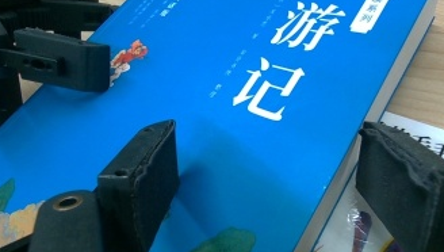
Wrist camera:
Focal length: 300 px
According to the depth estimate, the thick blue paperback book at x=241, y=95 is eleven centimetres from the camera.
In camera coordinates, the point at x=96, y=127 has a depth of thirteen centimetres.
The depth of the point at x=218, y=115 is ten centimetres.
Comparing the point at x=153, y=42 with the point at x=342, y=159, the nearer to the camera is the point at x=342, y=159.
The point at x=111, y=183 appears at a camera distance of six centimetres.
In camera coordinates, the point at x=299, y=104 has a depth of nine centimetres.
